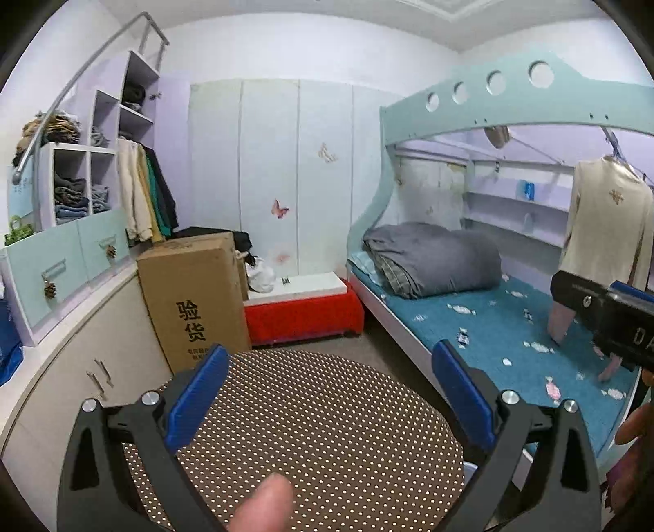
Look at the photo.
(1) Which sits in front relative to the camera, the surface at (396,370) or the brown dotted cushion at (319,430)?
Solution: The brown dotted cushion at (319,430)
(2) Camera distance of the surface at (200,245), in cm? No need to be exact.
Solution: 102 cm
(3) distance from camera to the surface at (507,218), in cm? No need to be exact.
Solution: 160 cm
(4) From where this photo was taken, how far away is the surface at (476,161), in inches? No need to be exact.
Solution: 72 in
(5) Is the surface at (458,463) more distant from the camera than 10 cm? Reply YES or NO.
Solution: YES
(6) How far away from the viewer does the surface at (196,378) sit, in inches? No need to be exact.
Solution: 3 in
